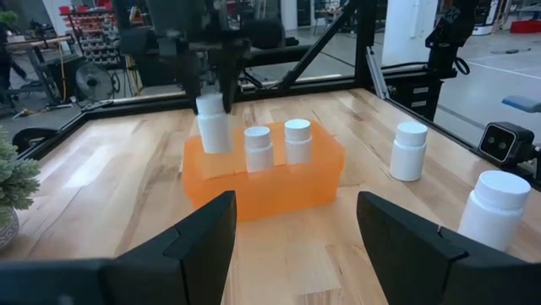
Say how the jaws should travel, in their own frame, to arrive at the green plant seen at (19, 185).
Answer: 29.7 centimetres left, 8.1 centimetres down, 17.9 centimetres forward.
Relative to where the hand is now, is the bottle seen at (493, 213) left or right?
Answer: Right.
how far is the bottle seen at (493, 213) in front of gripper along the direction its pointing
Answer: 12.1 centimetres.
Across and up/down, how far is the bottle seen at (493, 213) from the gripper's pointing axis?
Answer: 19.2 centimetres right, 7.9 centimetres down.
